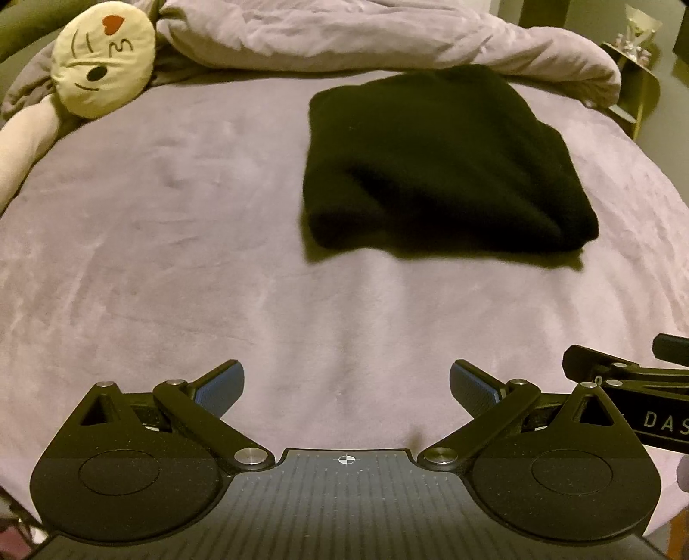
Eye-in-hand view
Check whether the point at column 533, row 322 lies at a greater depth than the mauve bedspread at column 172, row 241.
No

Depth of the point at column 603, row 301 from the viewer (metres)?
Around 0.240 metres

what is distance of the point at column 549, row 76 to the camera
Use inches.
Around 21.8 inches

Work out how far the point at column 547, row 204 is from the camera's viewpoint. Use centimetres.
Around 24.7 centimetres

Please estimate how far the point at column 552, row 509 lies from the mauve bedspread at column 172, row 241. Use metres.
Around 0.318 metres

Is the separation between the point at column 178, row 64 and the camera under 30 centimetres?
No

